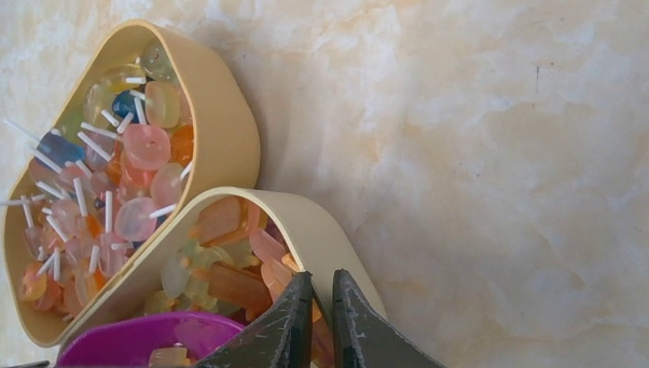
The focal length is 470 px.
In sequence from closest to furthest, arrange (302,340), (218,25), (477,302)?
(302,340), (477,302), (218,25)

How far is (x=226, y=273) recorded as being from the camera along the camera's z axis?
19.3 centimetres

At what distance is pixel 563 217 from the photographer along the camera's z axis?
145 millimetres

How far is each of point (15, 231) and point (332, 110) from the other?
223 millimetres

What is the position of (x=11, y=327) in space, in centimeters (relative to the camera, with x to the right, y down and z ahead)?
(-25.8, 11.8, 38.0)

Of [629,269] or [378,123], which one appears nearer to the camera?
[629,269]

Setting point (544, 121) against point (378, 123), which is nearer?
point (544, 121)

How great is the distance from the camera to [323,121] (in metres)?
0.20

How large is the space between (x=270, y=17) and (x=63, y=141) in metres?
0.13

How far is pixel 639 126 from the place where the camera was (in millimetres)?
135

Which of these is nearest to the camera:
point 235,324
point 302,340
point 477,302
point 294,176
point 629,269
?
point 302,340

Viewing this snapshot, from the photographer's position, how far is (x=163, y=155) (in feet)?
0.70

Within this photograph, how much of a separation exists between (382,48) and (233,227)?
93 millimetres

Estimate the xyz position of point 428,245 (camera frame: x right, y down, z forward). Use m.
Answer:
(0.039, 0.023, 0.171)

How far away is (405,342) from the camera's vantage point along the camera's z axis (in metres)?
0.09

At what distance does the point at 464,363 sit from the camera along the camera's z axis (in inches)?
6.30

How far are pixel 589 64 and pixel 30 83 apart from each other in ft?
1.28

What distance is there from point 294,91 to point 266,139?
0.03 m

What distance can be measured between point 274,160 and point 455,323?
108mm

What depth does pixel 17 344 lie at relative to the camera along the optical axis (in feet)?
1.22

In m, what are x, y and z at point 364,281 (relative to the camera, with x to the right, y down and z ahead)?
(0.015, 0.037, 0.175)

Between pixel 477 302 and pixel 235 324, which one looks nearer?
pixel 477 302

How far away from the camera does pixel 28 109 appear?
373 millimetres
